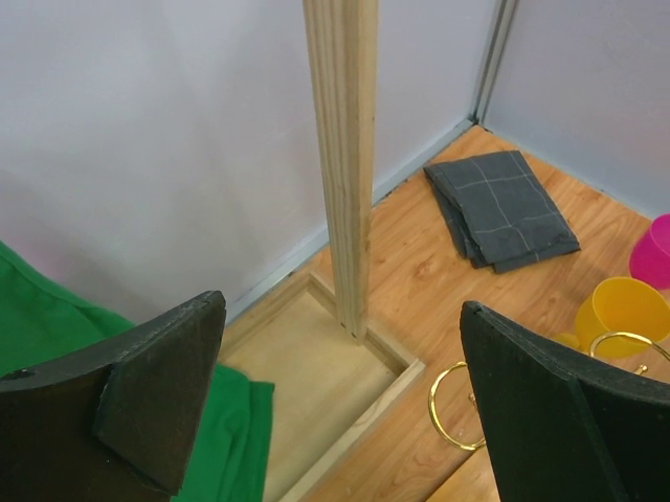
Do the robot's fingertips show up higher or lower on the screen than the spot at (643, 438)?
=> Higher
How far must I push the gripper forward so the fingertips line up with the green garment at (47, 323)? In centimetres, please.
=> 7.2 centimetres
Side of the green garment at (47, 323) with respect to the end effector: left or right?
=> Left
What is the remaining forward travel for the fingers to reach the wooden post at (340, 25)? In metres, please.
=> 0.161 metres
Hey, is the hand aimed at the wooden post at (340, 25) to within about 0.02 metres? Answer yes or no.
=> No
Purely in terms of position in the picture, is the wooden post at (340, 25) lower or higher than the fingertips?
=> Higher
